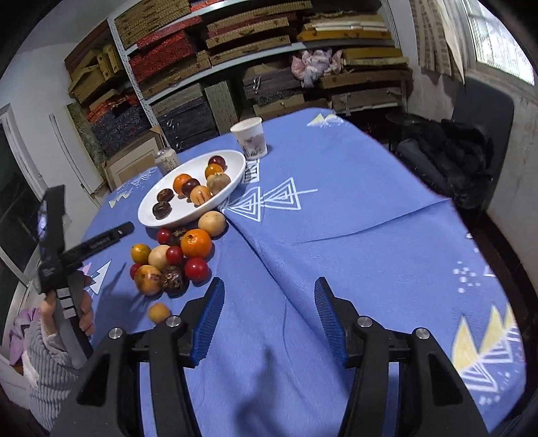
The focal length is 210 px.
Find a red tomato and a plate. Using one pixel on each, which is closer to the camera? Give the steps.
Red tomato: at (197, 269), depth: about 23.7 cm
Plate: at (236, 164), depth: about 41.7 cm
Comparison: 23.7 < 41.7
Closer to the camera: red tomato
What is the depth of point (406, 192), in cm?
25.2
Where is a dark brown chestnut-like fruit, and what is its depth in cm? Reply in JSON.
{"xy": [165, 195], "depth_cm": 41.1}
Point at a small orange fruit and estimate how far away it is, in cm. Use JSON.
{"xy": [197, 243], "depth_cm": 25.8}
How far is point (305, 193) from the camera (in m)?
0.31
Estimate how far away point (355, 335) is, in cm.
6.7
